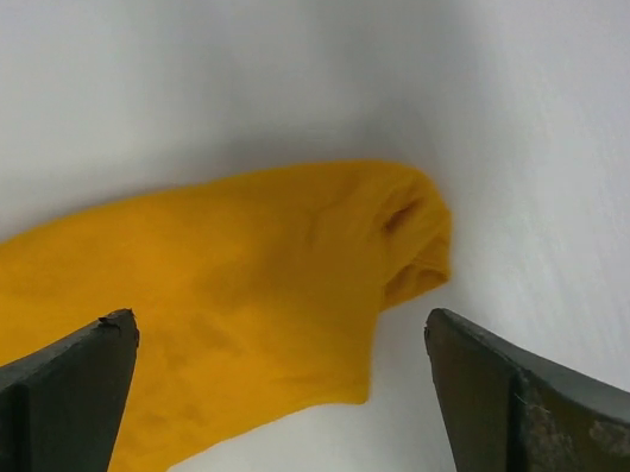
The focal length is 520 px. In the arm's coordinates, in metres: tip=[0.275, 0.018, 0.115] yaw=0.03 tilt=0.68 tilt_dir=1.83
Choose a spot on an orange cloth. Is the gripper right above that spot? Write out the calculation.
Orange cloth: at (258, 262)
Where the gripper would land: (320, 253)
Error right in the picture ~ -0.030 m
Error up in the picture ~ -0.005 m
Picture right, in the arm's axes = (cos(yaw), sin(yaw)) = (cos(0.03), sin(0.03)) = (1.000, 0.030)
Picture up, in the arm's axes = (-sin(yaw), cos(yaw)) = (-0.030, 1.000)
Move = error right * picture right + error up * picture up = -0.030 * (1.000, 0.030) + (-0.005) * (-0.030, 1.000) = (-0.030, -0.006) m
New position = tip + move = (0.275, 0.018) + (-0.030, -0.006) = (0.245, 0.012) m
Distance to move = sqrt((-0.030)**2 + (-0.006)**2) = 0.031 m
Lined up (within 0.02 m)? 0.031 >= 0.02, so no
